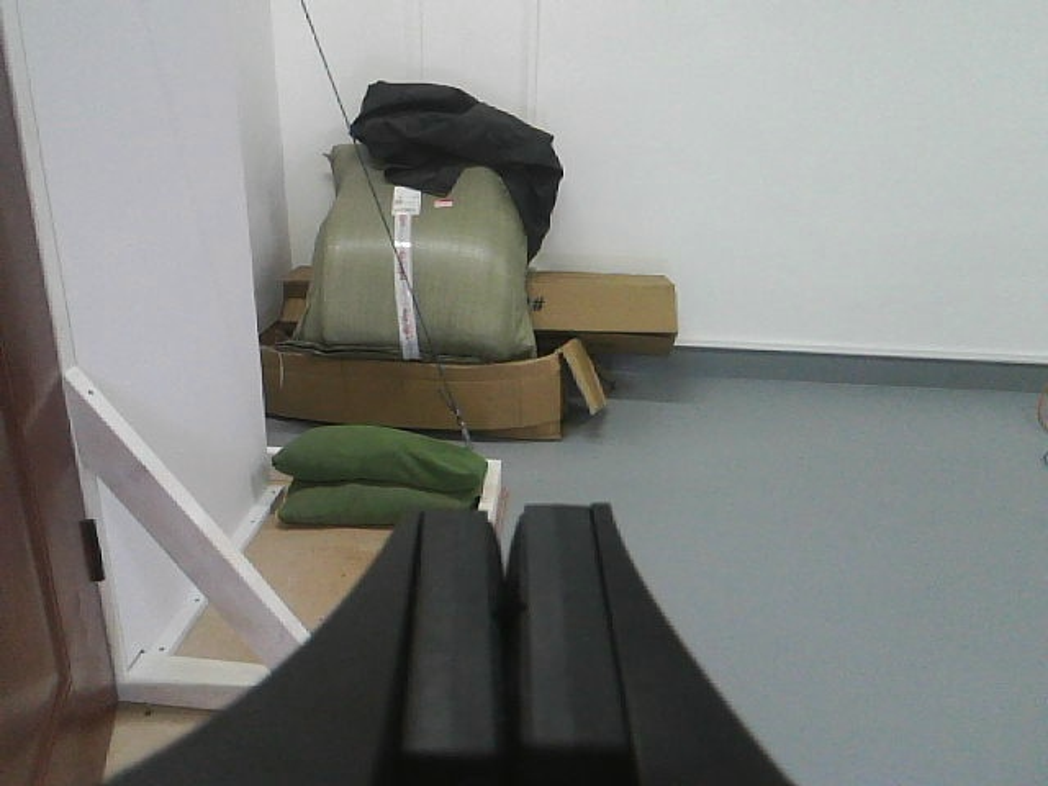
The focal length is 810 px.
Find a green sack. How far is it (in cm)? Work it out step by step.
Location: (329, 454)
Edge pixels: (281, 448), (485, 466)
Size in pixels = sqrt((485 - 281)**2 + (466 - 448)**2) = 205 px
True size ~ 45.3 cm
Distance from the camera = focal length * true size / size in pixels = 810 * 45.3 / 205 = 179.0 cm
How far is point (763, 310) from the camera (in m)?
2.661
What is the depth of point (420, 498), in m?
1.763
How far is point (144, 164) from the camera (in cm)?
130.5
